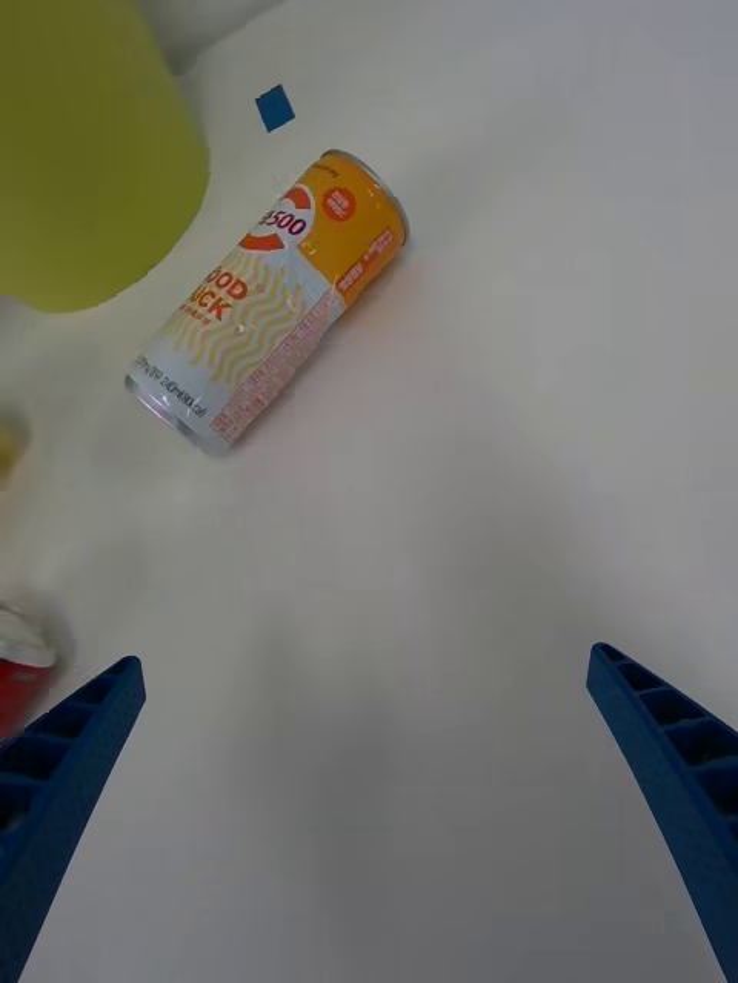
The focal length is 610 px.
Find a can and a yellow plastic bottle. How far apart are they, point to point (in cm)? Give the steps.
Can: pixel (246, 329), depth ≈ 23.7 cm
Yellow plastic bottle: pixel (99, 158), depth ≈ 28.5 cm
Offset across the image ≈ 12.5 cm
Depth offset = 28.5 - 23.7 = 4.8 cm
Total distance = sqrt(offset across the image^2 + depth offset^2) = sqrt(12.5^2 + 4.8^2) = 13.4 cm
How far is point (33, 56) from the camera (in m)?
0.24
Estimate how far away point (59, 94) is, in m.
0.26
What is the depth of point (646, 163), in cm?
25.8
